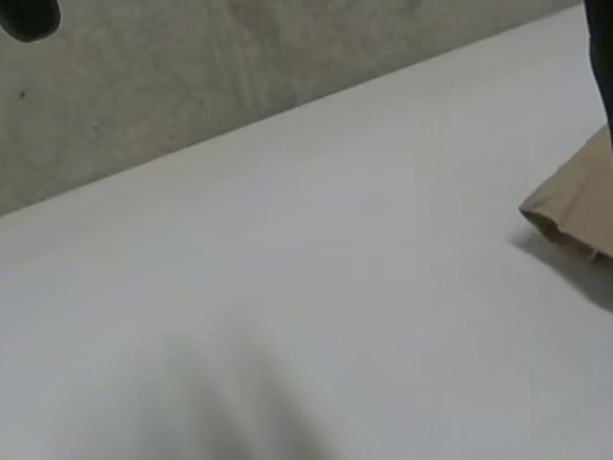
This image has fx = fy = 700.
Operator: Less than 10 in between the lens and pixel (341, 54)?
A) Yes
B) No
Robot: B
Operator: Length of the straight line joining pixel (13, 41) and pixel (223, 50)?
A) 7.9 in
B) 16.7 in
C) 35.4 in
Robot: A
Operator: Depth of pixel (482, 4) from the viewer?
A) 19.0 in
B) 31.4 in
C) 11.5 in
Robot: B
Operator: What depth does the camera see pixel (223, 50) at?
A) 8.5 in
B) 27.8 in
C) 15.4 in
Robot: B
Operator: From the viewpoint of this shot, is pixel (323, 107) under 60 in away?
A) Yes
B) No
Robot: A
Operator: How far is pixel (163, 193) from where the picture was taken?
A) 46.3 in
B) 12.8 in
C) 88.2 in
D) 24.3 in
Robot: D
